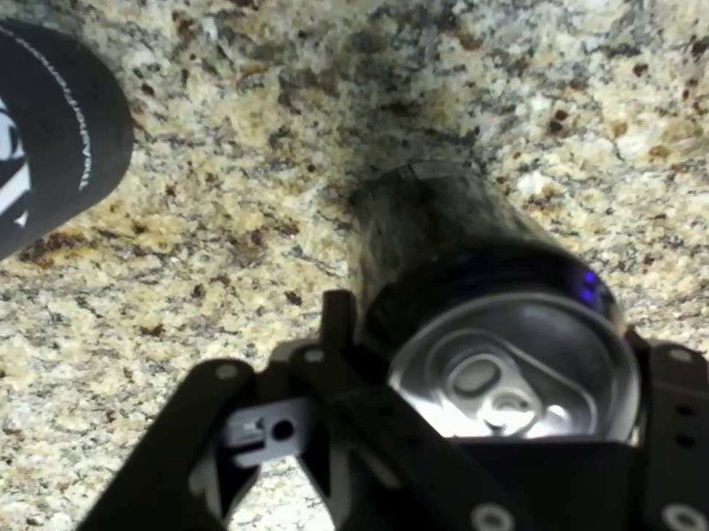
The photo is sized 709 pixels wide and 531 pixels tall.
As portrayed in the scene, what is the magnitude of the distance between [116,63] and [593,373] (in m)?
0.193

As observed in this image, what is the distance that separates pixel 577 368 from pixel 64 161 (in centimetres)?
14.7

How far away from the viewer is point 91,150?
0.174 metres

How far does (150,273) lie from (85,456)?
105 mm

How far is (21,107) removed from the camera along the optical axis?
13.9 cm

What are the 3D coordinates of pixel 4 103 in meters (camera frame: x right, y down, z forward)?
(-0.085, -0.040, 0.133)

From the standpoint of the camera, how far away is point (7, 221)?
134 millimetres

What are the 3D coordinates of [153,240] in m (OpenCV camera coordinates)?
(-0.084, -0.011, 0.228)

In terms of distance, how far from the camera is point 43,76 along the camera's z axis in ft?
0.510

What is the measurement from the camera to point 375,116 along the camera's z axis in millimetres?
212

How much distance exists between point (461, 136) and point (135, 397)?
0.188 metres

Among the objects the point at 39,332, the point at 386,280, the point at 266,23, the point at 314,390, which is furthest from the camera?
the point at 39,332

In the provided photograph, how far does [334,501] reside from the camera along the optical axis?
0.354 feet

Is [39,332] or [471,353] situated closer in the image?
[471,353]

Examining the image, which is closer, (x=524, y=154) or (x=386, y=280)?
(x=386, y=280)

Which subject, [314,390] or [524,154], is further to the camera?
[524,154]

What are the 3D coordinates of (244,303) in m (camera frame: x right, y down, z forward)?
(-0.048, 0.017, 0.239)

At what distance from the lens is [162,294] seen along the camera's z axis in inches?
9.33

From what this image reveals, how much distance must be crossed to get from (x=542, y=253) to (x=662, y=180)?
0.137 metres

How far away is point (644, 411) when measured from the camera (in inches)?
3.79

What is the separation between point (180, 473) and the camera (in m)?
0.085

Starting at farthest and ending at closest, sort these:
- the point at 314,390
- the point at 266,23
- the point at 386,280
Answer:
the point at 266,23
the point at 386,280
the point at 314,390
